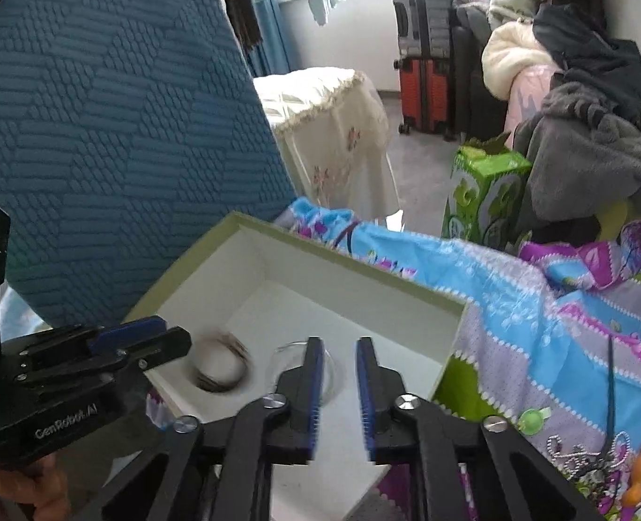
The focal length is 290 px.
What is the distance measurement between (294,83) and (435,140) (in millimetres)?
1088

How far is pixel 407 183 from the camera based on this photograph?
113.4 cm

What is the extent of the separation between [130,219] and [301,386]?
0.244 metres

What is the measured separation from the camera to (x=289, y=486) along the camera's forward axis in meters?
0.190

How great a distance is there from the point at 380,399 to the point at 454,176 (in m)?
0.673

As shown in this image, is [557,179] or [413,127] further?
[413,127]

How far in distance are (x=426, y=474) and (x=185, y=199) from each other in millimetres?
308

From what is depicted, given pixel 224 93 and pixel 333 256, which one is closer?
pixel 333 256

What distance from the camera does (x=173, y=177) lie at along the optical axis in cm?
26.1

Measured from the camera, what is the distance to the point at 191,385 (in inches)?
10.69

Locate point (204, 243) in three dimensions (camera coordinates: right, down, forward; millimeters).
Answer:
(-116, -18, 273)

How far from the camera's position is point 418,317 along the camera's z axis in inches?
8.07

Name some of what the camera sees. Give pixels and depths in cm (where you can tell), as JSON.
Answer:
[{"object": "patterned bedsheet", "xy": [572, 325], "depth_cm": 21.9}, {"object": "thin silver hoop", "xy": [286, 351]}]

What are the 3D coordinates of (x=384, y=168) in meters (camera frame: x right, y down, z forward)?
(0.164, -0.240, 0.711)

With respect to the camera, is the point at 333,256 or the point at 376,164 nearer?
the point at 333,256

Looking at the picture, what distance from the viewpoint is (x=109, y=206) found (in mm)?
210

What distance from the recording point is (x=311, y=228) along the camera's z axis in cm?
38.7

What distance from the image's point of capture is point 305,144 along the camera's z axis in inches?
18.17
